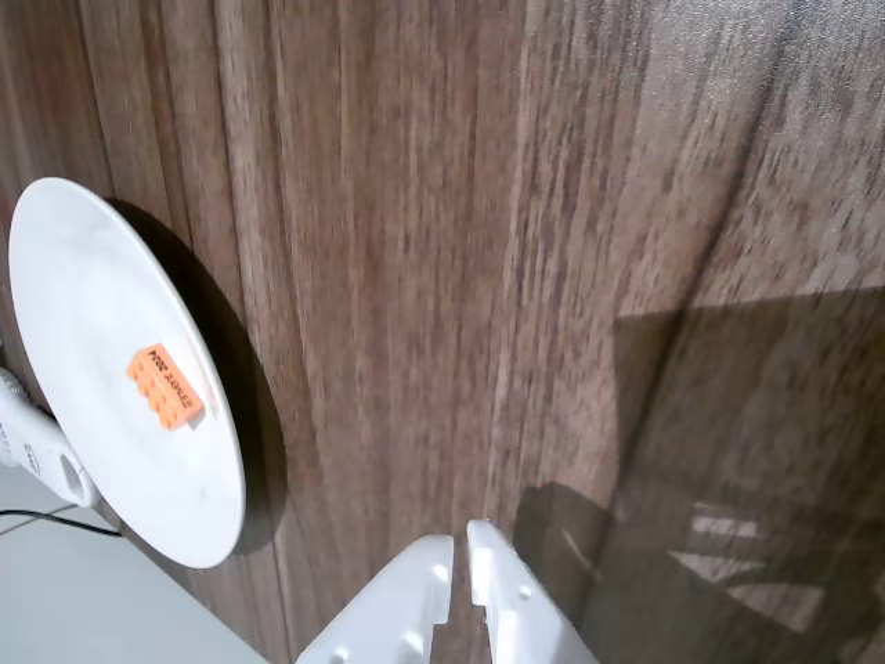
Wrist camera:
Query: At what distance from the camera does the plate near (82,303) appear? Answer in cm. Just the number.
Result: 28
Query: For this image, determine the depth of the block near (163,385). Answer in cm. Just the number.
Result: 23
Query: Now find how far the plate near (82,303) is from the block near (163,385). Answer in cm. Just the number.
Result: 10
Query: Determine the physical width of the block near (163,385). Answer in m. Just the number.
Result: 0.02
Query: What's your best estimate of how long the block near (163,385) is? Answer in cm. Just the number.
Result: 4
